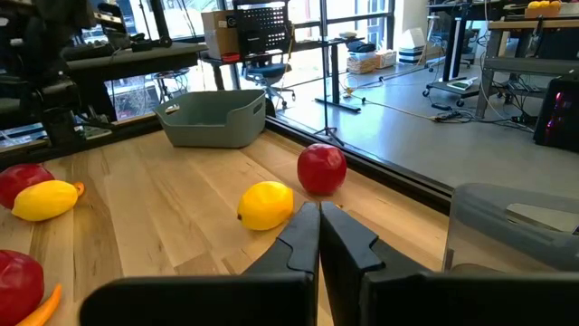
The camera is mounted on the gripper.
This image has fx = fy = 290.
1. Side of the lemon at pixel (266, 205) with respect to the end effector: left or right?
left
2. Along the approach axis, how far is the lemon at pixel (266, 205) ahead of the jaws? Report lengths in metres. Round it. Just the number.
0.18
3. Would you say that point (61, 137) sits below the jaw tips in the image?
no
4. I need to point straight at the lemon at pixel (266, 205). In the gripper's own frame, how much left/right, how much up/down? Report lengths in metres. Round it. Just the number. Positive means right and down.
(-0.04, 0.10)
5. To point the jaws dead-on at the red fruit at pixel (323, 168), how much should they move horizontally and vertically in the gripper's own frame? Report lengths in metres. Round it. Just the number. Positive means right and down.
(0.02, 0.08)
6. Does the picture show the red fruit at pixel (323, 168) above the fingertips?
yes
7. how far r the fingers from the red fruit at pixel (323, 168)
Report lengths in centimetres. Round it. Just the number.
26
